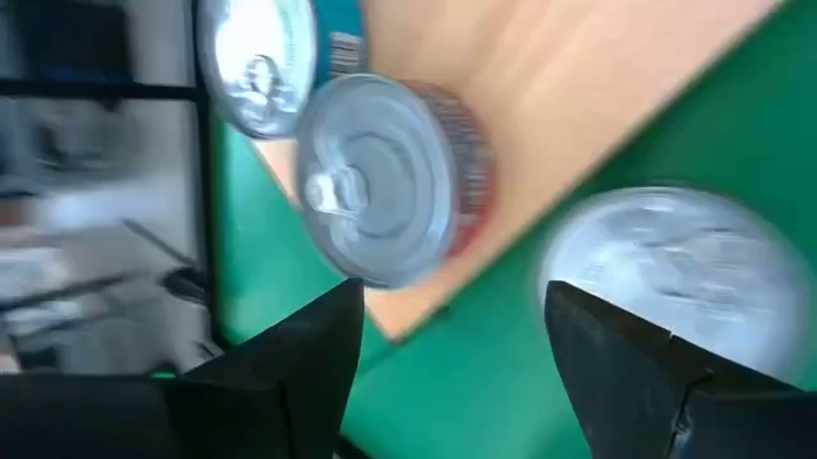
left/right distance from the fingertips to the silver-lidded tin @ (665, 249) 3.2 inches to the right
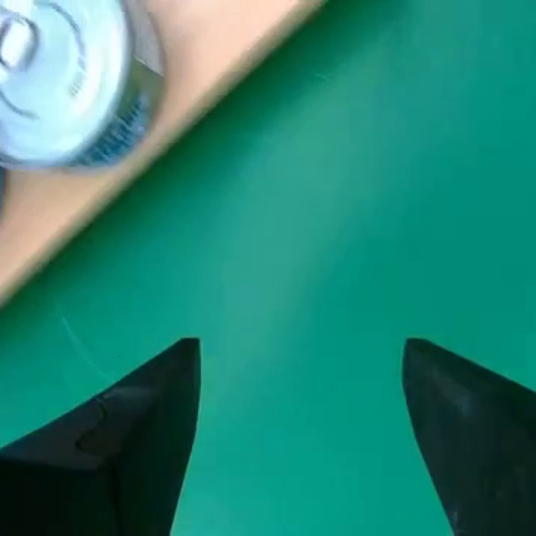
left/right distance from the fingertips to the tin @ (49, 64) 3.3 inches to the left
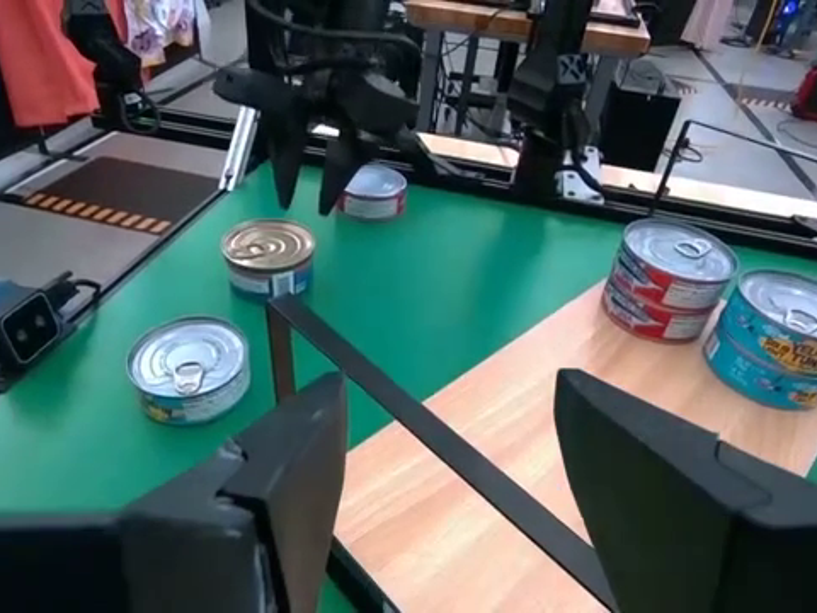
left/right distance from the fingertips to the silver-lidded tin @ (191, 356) 6.3 inches to the left
